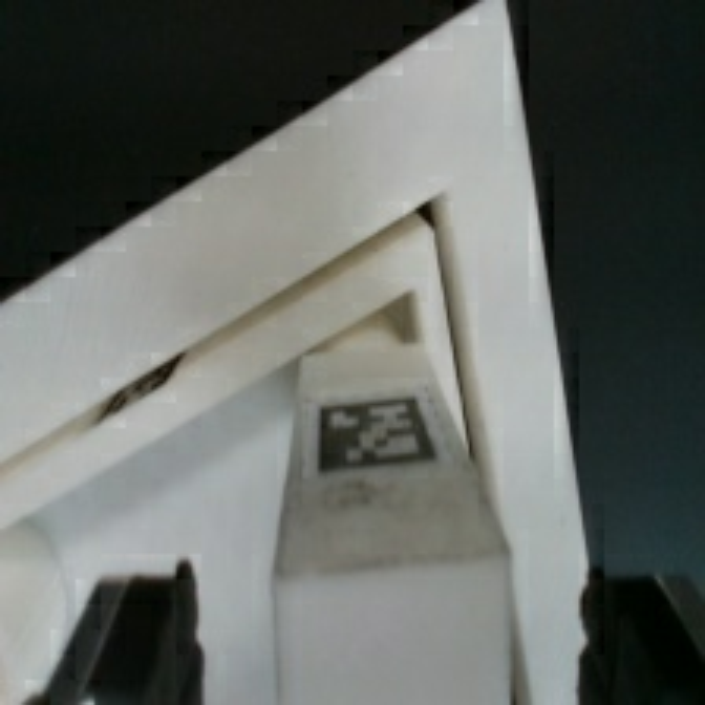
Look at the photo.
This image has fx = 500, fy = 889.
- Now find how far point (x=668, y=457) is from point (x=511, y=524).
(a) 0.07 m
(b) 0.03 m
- (a)
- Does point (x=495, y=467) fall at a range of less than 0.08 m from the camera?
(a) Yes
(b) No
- (b)
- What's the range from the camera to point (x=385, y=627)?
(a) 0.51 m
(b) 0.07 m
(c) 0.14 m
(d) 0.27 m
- (b)
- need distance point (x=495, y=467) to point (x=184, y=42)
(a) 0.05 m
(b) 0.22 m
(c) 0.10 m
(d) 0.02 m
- (c)
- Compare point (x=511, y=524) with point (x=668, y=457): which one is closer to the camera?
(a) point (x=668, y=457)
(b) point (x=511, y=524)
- (b)
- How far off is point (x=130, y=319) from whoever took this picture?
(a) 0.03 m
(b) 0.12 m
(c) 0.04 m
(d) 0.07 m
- (b)
